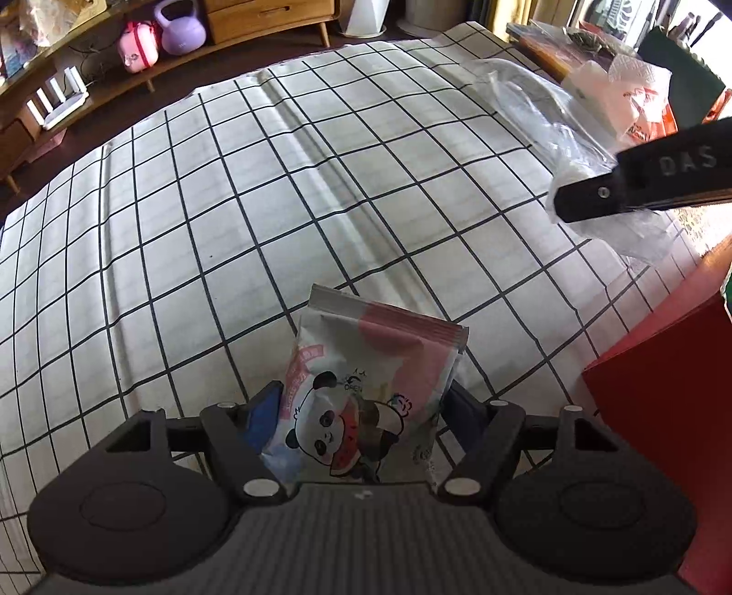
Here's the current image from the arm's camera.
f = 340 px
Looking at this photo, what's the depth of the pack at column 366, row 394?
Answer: 0.129 metres
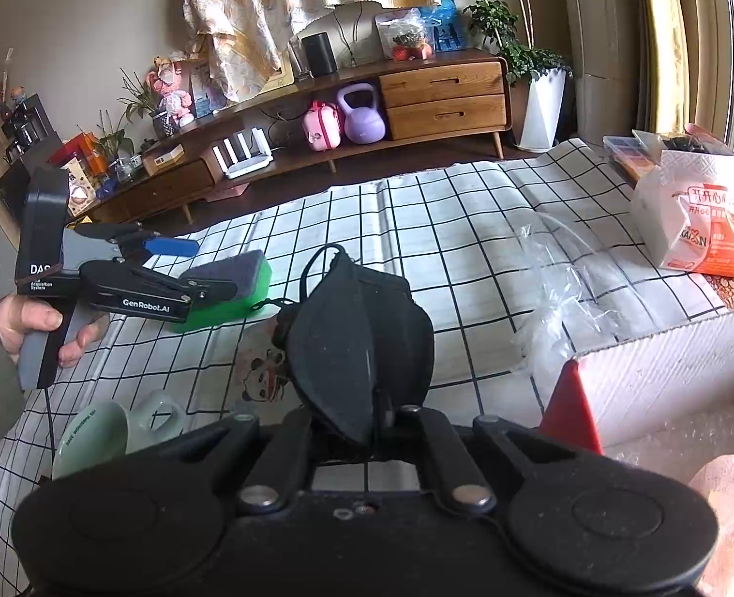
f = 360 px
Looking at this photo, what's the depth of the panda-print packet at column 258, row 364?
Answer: 0.269 metres
